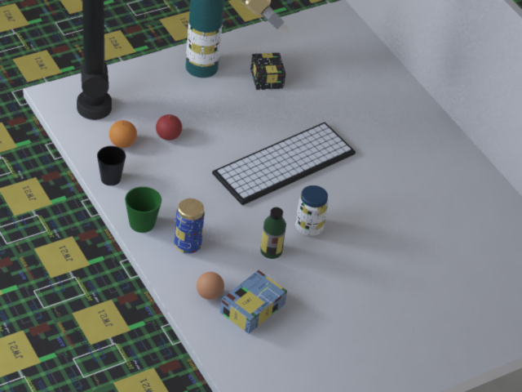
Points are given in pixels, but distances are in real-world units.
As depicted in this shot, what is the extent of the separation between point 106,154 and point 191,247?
0.344 meters

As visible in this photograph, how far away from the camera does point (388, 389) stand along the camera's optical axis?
334.5 centimetres

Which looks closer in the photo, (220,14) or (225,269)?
(225,269)

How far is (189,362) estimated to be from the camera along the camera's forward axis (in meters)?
4.534

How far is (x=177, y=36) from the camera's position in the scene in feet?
18.402

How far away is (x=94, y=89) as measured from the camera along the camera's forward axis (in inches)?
149.82

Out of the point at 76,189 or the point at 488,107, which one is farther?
the point at 76,189

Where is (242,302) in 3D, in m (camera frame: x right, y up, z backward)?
(-0.042, -0.241, -3.420)

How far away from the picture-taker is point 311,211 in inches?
141.32

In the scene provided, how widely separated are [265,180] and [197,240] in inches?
11.56

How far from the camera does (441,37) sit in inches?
154.89

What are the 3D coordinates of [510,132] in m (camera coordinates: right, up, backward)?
(0.627, 0.158, -3.781)

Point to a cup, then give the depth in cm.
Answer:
[143, 208], 363.9 cm

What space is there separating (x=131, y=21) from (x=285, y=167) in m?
2.019

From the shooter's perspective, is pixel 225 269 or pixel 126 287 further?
pixel 126 287

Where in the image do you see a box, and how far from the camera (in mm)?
[253, 301], 3425 mm

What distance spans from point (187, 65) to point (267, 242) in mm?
693

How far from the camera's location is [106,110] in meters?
3.865

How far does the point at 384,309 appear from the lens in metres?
3.510
